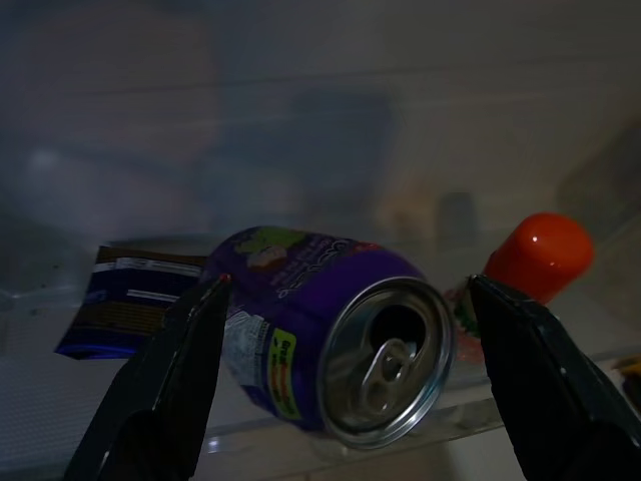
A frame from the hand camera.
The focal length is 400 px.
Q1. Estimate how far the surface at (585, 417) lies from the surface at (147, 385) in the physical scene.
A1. 7.2 centimetres.

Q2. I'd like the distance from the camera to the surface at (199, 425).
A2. 8.1 centimetres.

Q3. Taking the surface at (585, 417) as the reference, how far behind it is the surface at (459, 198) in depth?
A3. 20.8 centimetres.

